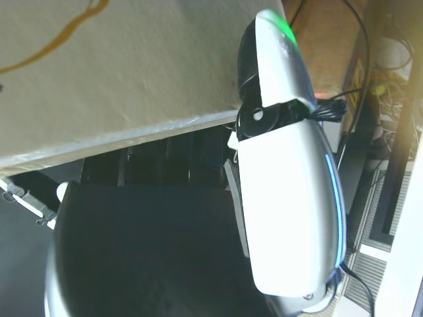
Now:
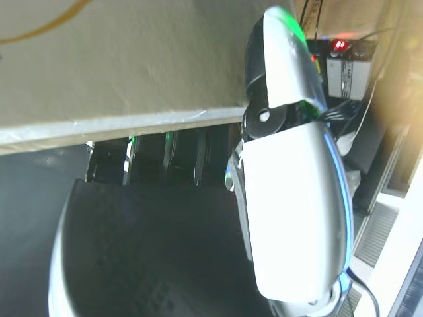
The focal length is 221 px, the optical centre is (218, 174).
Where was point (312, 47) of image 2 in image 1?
hidden
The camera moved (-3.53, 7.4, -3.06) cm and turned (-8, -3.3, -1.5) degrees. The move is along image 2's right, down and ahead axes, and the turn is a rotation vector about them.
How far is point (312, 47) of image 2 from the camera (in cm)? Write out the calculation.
Match in image 1: hidden, so can't triangulate
Depth ≈ 54.0 cm
